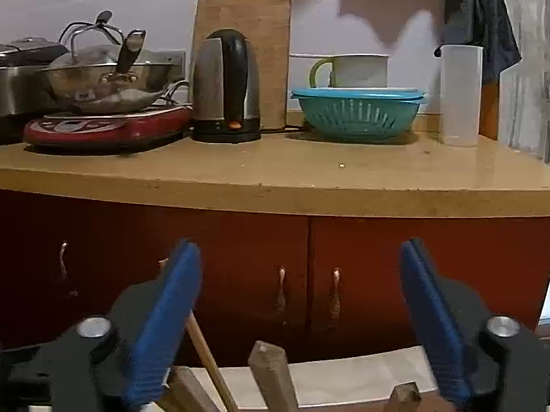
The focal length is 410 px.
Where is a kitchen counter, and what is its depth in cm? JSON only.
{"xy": [274, 174], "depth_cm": 56.8}
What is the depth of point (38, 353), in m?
0.07
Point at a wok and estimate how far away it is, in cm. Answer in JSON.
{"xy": [109, 79], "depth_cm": 70.7}
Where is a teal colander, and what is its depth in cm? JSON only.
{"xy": [358, 113], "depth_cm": 80.1}
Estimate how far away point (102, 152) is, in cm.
68.1
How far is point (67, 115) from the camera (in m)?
0.73
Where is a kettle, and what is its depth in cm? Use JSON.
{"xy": [227, 86], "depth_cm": 79.5}
